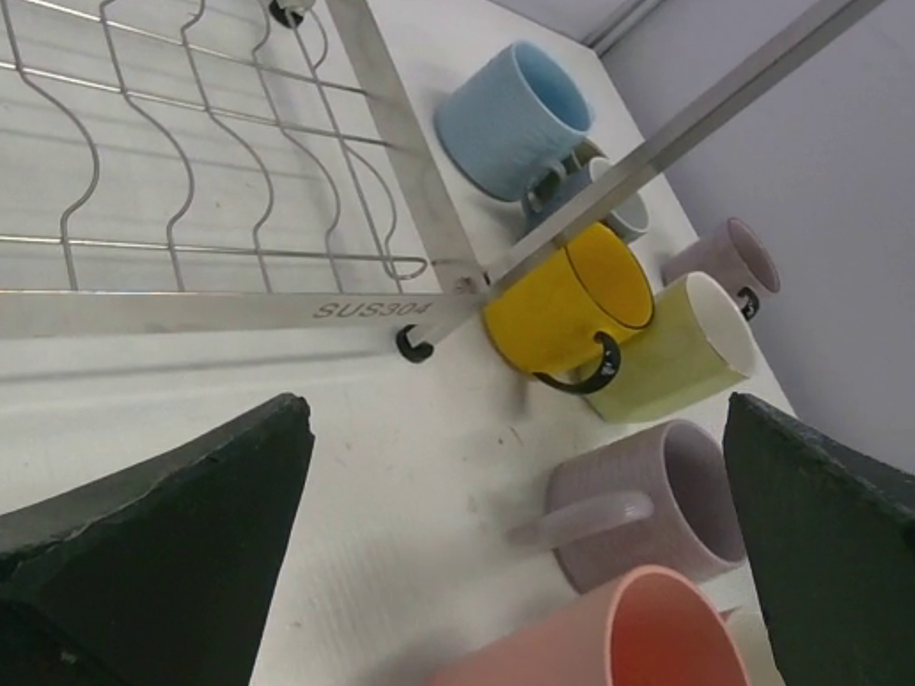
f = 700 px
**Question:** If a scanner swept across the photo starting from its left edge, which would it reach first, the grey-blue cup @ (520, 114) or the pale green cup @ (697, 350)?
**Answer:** the grey-blue cup

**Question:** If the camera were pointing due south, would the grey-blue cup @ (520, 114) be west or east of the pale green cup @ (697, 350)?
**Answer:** east

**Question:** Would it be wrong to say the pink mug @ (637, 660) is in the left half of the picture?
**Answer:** yes

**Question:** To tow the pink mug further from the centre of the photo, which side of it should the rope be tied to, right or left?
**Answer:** right

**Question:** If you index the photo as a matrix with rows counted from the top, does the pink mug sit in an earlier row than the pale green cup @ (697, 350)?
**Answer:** no

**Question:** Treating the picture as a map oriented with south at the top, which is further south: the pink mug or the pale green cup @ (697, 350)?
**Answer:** the pale green cup

